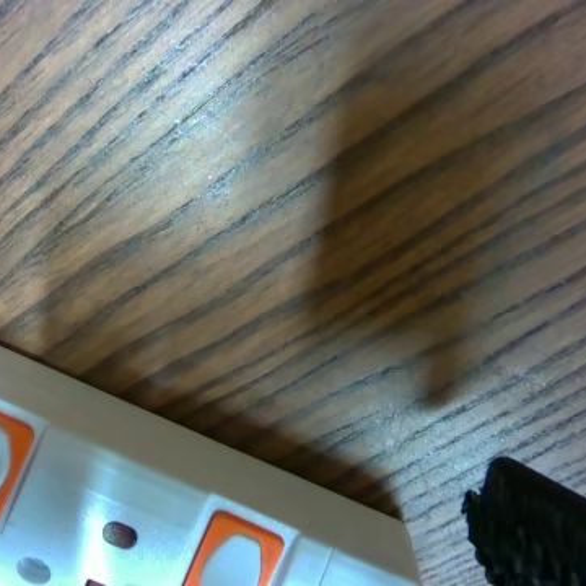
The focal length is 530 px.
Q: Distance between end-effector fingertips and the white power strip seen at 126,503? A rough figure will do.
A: The straight-line distance between the gripper tips and the white power strip seen at 126,503 is 2 cm.
